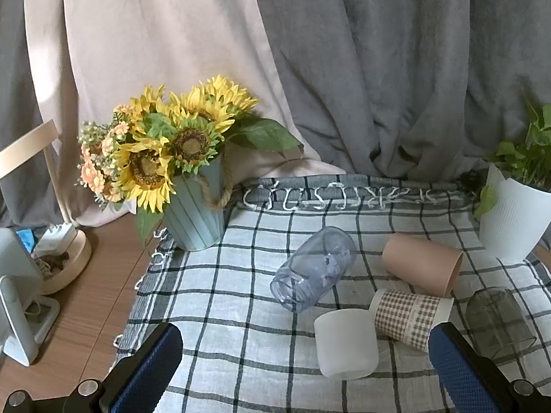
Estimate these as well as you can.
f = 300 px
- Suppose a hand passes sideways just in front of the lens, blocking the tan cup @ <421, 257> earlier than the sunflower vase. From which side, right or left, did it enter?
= right
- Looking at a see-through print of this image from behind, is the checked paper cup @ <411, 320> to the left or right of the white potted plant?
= right
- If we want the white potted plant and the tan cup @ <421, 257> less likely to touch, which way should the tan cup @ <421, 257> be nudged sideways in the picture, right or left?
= left
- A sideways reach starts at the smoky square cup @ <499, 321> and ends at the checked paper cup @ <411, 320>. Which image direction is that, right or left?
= left
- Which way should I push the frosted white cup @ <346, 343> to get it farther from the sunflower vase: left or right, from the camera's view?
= right
